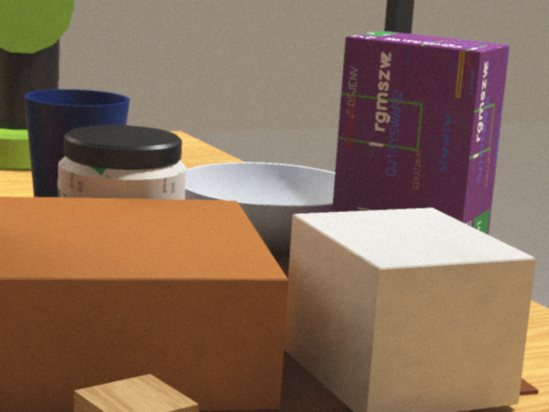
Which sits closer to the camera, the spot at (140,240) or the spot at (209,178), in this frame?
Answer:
The spot at (140,240).
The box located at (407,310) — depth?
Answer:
59.6 centimeters.
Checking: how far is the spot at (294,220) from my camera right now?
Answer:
67.5 centimeters.
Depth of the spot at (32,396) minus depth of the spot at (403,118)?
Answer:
-20.3 centimeters.
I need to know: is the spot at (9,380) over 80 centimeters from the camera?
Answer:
No.
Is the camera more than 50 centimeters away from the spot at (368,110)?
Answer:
Yes.
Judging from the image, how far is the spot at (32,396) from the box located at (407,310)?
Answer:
19.1 centimeters.
